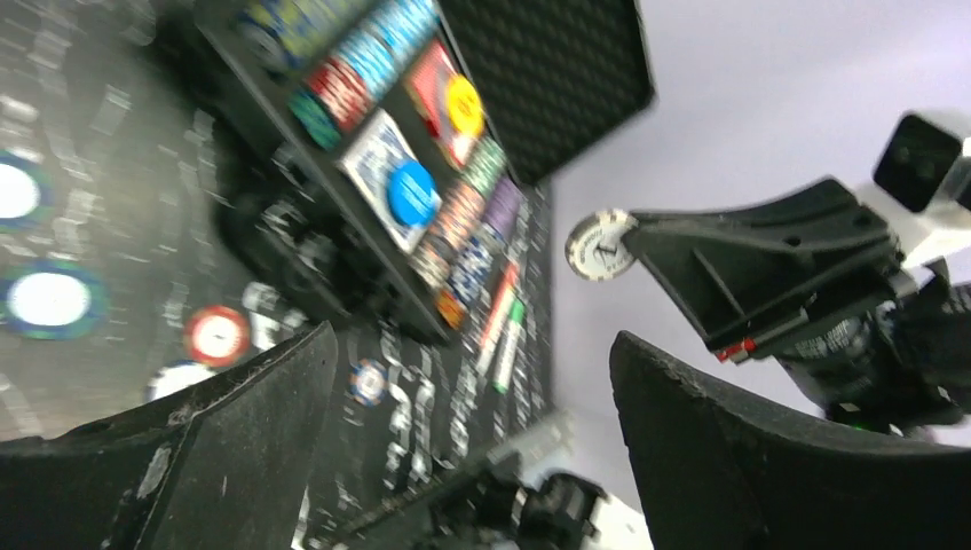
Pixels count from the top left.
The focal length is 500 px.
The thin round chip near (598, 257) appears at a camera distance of 25.1 cm.
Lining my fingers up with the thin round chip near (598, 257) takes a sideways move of 6.4 cm to the right.
